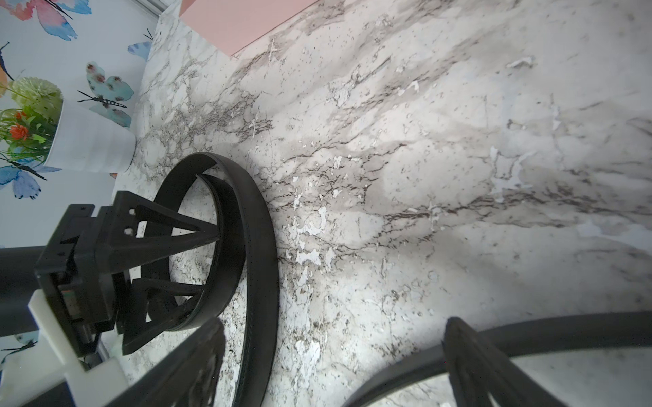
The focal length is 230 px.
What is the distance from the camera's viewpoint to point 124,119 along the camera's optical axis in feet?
1.990

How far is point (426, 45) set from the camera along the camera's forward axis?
170 mm

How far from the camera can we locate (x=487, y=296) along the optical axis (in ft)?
0.413

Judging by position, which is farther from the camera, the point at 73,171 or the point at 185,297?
the point at 73,171

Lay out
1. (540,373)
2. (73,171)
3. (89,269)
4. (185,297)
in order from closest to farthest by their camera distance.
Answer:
(540,373)
(89,269)
(185,297)
(73,171)

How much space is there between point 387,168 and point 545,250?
3.87 inches

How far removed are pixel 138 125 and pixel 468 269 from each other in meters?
0.689

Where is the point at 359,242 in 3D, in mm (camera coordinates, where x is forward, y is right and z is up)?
(174, 24, -29)

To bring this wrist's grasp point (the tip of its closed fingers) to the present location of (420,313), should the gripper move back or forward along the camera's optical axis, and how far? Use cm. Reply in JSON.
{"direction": "forward", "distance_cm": 4.8}

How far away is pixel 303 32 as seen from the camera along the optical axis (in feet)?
0.828

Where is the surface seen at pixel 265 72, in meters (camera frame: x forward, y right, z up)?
(0.281, -0.077, 0.149)

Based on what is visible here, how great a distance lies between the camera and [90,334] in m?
0.155

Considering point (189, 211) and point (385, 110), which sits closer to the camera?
point (385, 110)

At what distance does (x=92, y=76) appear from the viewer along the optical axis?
0.548 meters

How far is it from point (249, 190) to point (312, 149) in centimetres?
7.3

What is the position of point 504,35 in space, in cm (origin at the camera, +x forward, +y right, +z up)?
(14.3, 11.1, 9.8)

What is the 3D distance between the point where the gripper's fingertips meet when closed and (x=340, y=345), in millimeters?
88

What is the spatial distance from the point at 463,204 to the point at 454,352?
8.1 cm

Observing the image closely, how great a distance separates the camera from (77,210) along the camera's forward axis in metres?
0.162

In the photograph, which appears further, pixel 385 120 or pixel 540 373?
pixel 385 120

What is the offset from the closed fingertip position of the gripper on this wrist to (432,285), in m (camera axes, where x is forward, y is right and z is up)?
(0.047, 0.064, 0.002)

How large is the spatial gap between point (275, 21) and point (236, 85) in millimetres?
91

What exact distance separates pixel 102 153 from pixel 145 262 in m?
0.469

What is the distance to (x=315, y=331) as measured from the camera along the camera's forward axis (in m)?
0.182

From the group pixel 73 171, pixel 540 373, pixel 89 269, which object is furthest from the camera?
pixel 73 171

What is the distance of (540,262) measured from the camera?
4.59 inches

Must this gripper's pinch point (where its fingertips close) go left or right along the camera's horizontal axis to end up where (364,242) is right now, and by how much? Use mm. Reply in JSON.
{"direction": "right", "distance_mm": 27}
